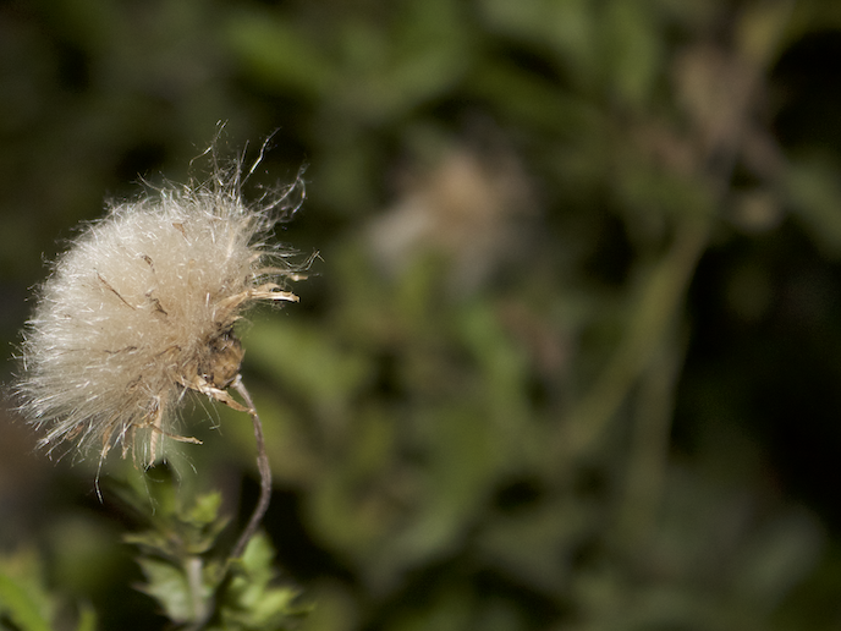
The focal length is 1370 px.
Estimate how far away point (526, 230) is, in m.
0.245
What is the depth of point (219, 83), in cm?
26.5
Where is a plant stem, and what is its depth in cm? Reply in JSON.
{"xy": [641, 336], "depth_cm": 21.4}
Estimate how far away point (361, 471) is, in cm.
19.3
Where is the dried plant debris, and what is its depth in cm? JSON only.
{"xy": [150, 313], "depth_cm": 12.9}
